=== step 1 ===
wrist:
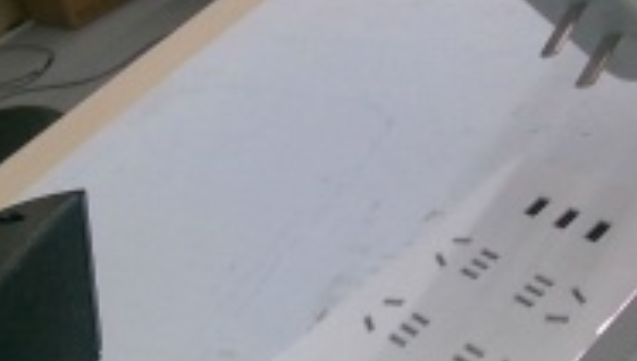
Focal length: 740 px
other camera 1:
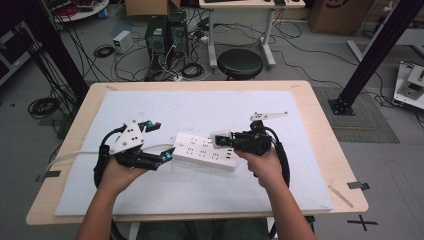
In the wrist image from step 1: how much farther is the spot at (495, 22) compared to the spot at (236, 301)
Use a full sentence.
The distance from the camera to the spot at (495, 22) minus the distance to the spot at (236, 301) comes out to 17.0cm.

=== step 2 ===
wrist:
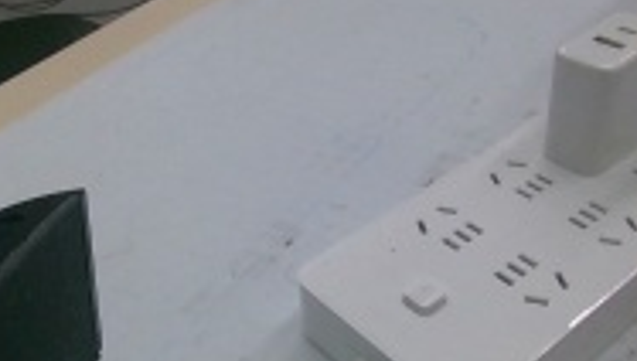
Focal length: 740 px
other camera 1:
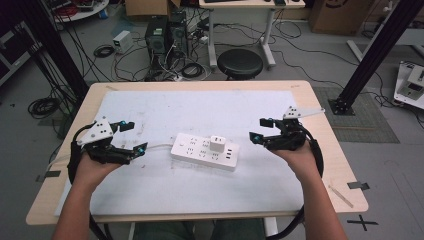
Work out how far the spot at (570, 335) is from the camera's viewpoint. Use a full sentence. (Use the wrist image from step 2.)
Seen from the camera, the spot at (570, 335) lies at a depth of 24.0cm.

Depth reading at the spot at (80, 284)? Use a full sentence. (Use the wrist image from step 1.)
Looking through the camera, the spot at (80, 284) is about 9.6cm away.

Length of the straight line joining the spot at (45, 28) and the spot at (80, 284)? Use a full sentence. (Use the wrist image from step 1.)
The spot at (45, 28) and the spot at (80, 284) sit about 286.4cm from each other.

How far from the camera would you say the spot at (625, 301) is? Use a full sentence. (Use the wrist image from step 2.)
Along the camera's viewing axis, the spot at (625, 301) is 25.8cm out.

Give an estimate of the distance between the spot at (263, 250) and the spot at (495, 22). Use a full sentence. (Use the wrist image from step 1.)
The Euclidean distance from the spot at (263, 250) to the spot at (495, 22) measures 25.3cm.

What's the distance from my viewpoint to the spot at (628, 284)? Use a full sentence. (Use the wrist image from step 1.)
The spot at (628, 284) is at a depth of 26.8cm.

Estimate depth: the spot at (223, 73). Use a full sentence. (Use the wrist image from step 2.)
The distance between the lens and the spot at (223, 73) is 46.0cm.

